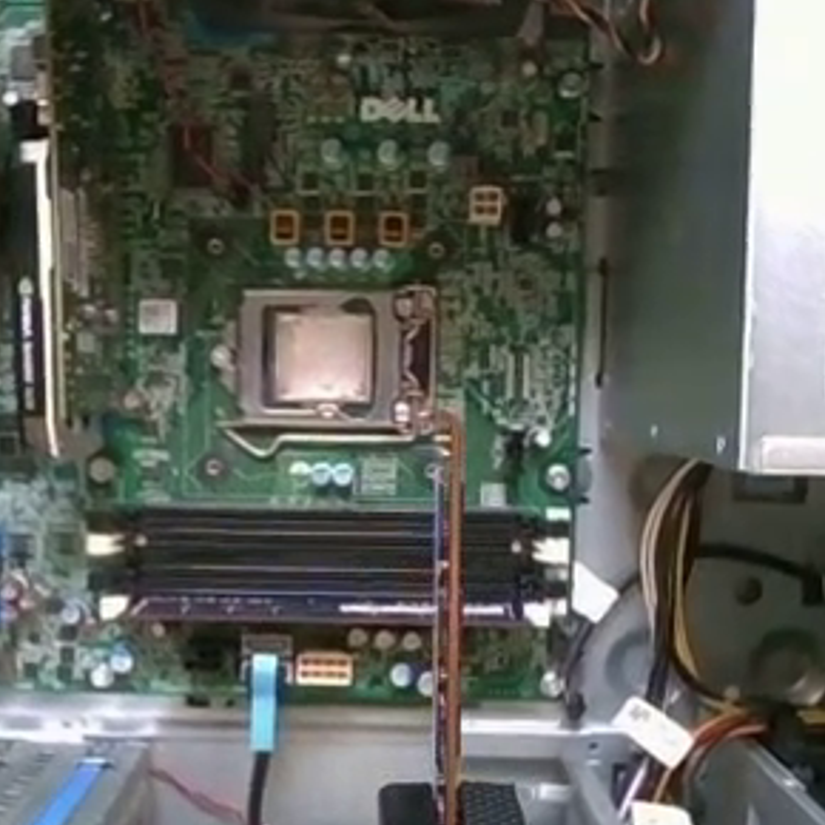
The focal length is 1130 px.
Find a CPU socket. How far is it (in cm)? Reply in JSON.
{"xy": [331, 357], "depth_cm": 37.9}
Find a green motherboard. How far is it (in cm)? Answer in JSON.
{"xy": [317, 240], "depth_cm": 38.0}
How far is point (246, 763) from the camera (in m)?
0.412
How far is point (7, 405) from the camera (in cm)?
38.7
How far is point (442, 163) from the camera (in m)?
0.371
